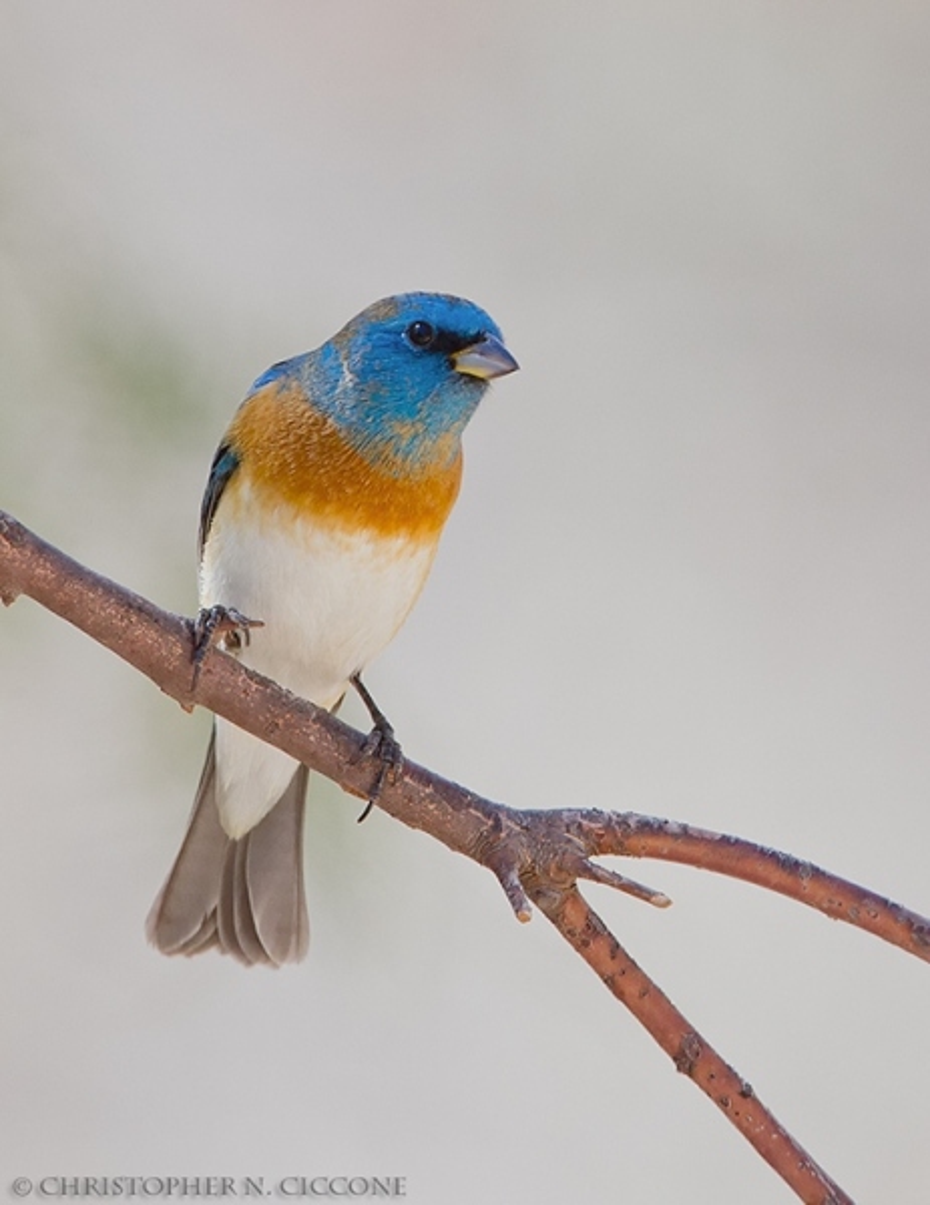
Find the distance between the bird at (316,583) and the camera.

Approx. 42.3 centimeters.

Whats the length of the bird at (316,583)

Approx. 12.7 centimeters.

